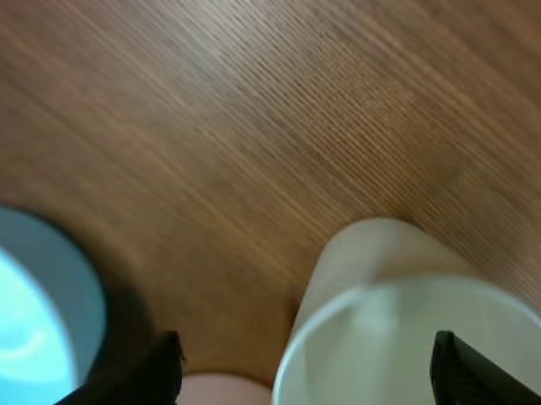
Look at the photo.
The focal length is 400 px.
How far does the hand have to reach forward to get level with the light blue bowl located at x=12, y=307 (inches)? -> 3.3 inches
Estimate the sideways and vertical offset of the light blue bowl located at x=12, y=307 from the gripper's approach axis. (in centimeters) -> left: 15.0 centimeters and down: 5.9 centimeters
